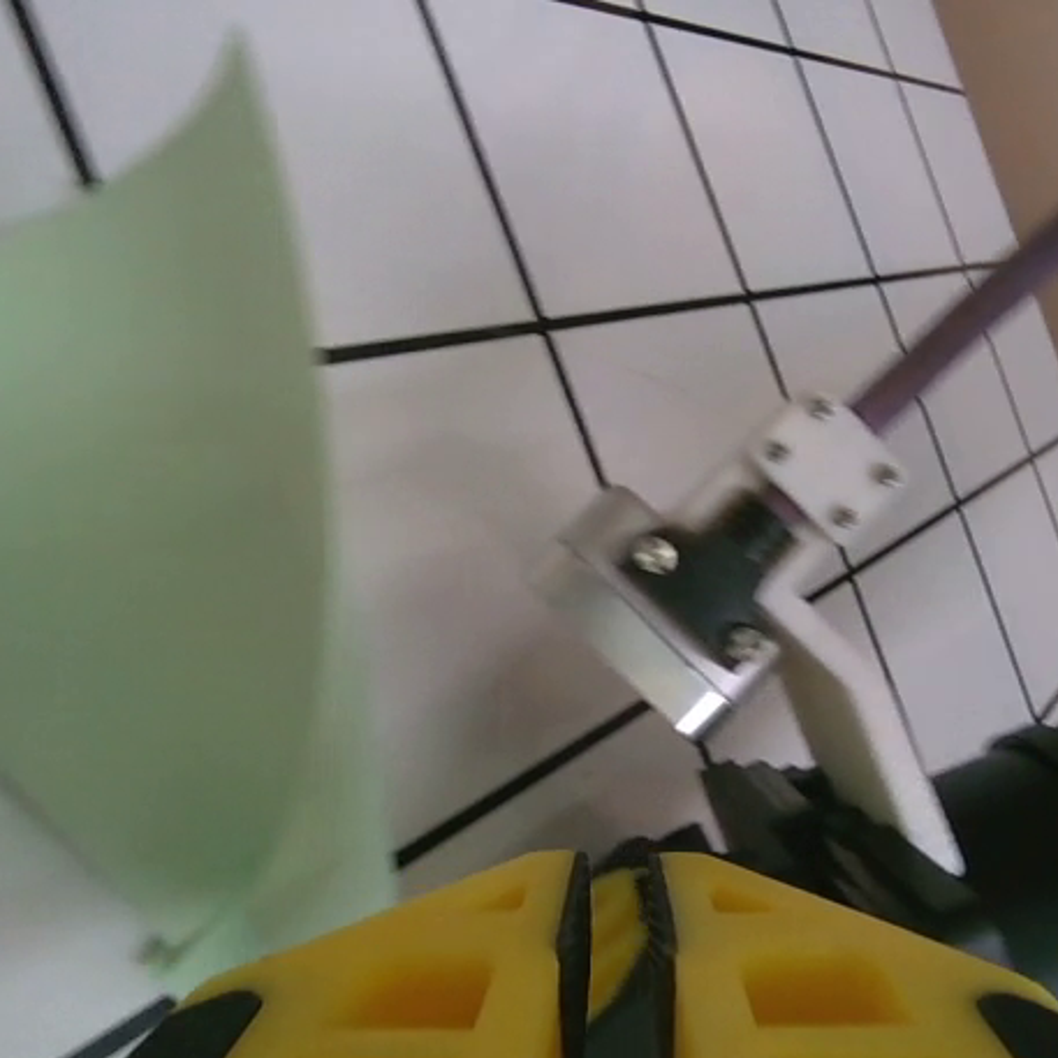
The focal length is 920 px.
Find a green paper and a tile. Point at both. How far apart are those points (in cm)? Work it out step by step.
Green paper: at (98, 491), depth ≈ 15.2 cm
Tile: at (403, 244), depth ≈ 21.3 cm
Offset in the image plane ≈ 7.3 cm
Depth offset = 21.3 - 15.2 = 6.1 cm
Distance = sqrt(offset in the image plane^2 + depth offset^2) = sqrt(7.3^2 + 6.1^2) = 9.5 cm
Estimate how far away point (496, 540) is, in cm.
21.2
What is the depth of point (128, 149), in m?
0.172
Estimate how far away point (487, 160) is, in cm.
23.8
